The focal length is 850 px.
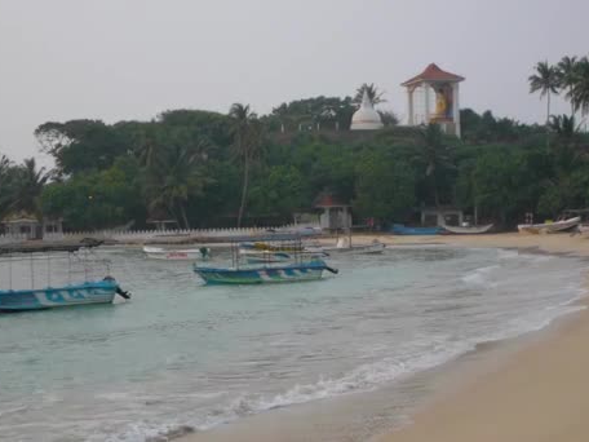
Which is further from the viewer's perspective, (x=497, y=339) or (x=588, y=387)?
(x=497, y=339)

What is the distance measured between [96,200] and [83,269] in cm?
2539

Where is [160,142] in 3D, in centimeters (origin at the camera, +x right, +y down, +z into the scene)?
(-1196, -699, 7563)

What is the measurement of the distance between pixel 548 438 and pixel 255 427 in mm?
3492

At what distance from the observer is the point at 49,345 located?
1966 centimetres

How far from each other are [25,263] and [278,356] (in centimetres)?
5041

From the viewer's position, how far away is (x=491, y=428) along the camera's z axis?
27.9ft

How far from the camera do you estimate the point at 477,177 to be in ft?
217

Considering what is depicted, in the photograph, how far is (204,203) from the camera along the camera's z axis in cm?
7659

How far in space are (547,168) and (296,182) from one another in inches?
831

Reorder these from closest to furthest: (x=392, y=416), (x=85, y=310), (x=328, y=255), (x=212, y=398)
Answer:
(x=392, y=416) < (x=212, y=398) < (x=85, y=310) < (x=328, y=255)

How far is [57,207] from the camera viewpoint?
73.3m

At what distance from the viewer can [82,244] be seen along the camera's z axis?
6371 cm

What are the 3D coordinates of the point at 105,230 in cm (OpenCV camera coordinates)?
(-1714, 88, 7655)

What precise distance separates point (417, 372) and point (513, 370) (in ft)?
4.99

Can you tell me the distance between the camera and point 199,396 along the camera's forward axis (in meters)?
12.3

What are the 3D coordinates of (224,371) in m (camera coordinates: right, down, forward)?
(-1.21, 2.58, 14.49)

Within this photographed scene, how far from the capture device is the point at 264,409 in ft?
35.9

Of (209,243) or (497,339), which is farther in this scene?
(209,243)

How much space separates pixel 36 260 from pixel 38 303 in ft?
126

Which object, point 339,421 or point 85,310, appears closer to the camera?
point 339,421

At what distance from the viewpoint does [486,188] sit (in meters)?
65.2

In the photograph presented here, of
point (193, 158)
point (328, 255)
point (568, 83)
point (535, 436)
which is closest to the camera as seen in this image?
point (535, 436)
